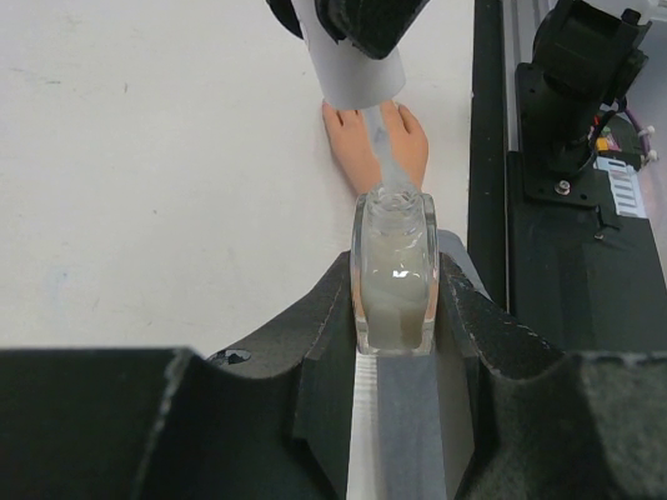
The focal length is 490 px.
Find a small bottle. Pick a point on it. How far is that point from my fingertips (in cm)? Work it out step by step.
Where the fingertips would meet: pixel (397, 264), depth ≈ 14.9 cm
Small bottle: pixel (395, 243), depth ≈ 11.7 cm
Ahead = object depth - fingertip depth = 11.7 - 14.9 = -3.2 cm
Right of the fingertips ≈ 0.0 cm
Down from the fingertips ≈ -0.9 cm
Total distance = √(ahead² + right² + down²) = √((-3.2)² + 0.0² + (-0.9)²) = 3.3 cm
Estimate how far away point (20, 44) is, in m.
0.498
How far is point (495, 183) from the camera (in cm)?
46.0
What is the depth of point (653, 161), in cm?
49.4
